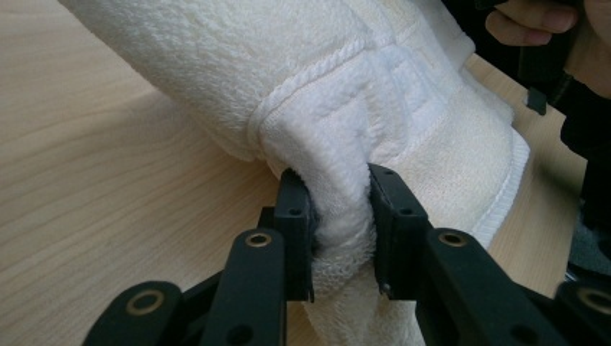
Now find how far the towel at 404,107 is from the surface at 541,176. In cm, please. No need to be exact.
roughly 20 cm
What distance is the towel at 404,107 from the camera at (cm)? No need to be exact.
roughly 13 cm
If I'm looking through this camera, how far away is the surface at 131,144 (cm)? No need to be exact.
roughly 16 cm
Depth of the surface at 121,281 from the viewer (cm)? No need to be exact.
roughly 13 cm
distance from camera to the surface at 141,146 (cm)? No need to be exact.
roughly 16 cm
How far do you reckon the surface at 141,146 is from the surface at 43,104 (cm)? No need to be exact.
roughly 5 cm
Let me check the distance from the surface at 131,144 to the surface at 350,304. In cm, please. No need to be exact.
roughly 14 cm
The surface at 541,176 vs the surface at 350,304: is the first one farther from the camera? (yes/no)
yes
